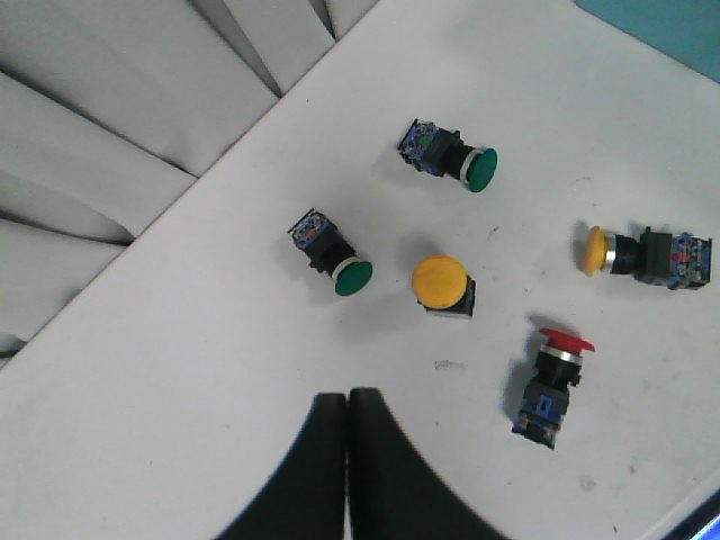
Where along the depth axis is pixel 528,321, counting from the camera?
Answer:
about 42.9 cm
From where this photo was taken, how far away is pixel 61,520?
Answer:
about 50.5 cm
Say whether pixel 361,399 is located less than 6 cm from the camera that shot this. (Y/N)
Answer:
N
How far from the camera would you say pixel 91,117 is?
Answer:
about 42.7 cm
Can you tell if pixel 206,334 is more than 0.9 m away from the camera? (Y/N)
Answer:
N
